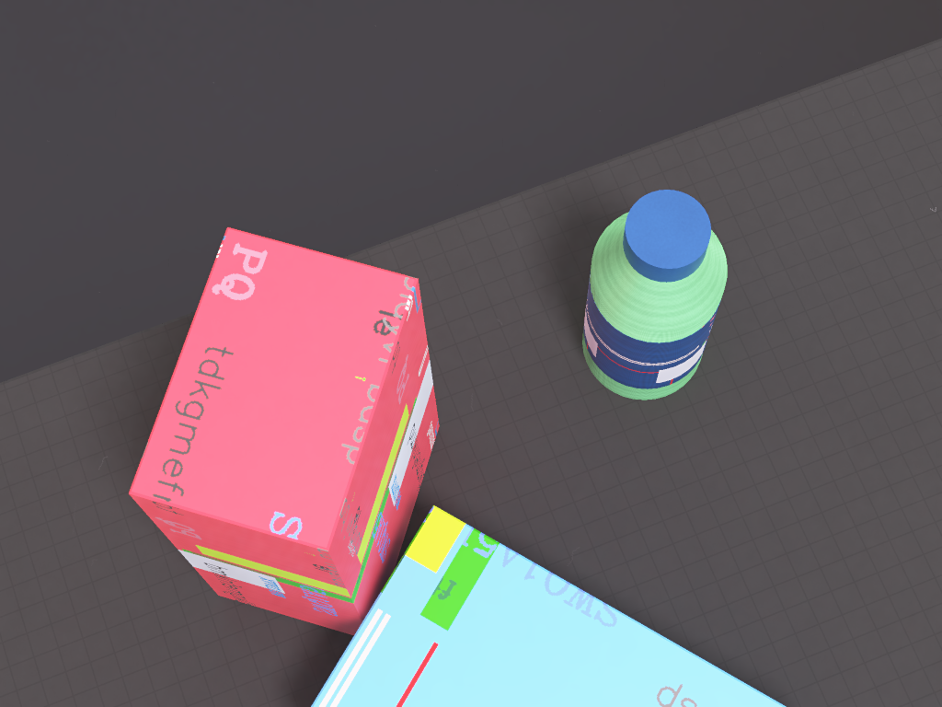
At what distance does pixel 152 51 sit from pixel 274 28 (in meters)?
0.112

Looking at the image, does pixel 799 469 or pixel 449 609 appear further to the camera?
pixel 799 469

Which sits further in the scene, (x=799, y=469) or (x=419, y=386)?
(x=799, y=469)

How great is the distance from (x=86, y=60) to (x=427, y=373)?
3.286ft

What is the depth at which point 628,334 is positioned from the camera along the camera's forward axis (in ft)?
2.047

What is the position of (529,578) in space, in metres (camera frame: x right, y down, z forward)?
(0.021, 0.081, 0.607)

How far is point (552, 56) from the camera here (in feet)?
4.946

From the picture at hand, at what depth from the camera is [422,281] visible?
2.334 ft

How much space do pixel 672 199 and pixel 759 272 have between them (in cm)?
13.1

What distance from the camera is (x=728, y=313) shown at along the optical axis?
704 millimetres

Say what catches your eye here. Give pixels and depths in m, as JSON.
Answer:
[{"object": "box", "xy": [294, 431], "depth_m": 0.516}]

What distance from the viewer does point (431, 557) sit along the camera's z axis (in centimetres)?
61.1

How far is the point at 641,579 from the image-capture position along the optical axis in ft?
2.192

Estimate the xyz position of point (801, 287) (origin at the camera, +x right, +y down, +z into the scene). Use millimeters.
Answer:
(139, -28, 707)

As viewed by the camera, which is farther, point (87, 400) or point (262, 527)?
point (87, 400)

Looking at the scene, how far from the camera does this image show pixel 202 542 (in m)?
0.558

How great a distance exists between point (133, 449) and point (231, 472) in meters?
0.190

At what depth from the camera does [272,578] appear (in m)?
0.586
